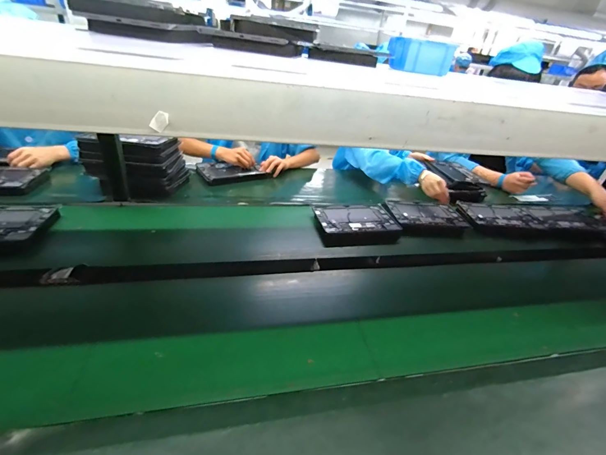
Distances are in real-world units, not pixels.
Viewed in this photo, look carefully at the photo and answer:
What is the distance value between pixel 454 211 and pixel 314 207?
522 millimetres

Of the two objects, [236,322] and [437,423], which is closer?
[437,423]

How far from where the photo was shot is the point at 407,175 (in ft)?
3.645

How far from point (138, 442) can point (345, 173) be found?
4.068 feet

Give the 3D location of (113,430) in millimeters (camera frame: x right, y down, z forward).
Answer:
(-267, 286, 421)

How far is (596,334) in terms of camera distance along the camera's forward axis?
67.9cm

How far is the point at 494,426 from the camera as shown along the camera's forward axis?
1.581 feet

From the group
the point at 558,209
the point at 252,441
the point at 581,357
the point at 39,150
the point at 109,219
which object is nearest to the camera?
the point at 252,441

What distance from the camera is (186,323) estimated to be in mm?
714

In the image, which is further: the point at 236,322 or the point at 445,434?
the point at 236,322

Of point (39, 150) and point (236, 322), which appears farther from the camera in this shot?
point (39, 150)

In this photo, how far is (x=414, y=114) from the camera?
0.276m

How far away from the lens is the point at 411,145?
289mm

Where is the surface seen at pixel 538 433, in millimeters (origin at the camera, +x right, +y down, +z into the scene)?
(379, 331, 481)

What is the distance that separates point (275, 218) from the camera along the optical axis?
0.982 metres

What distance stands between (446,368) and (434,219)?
1.898 ft

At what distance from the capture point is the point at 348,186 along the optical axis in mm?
1345

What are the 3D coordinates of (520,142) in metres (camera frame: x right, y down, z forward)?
(0.226, -0.088, 0.311)

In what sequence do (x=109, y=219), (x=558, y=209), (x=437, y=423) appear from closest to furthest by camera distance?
1. (x=437, y=423)
2. (x=109, y=219)
3. (x=558, y=209)

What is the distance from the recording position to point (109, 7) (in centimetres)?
51.1

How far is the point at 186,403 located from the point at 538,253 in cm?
105.7

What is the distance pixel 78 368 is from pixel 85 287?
0.214m

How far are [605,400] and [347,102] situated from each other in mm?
729
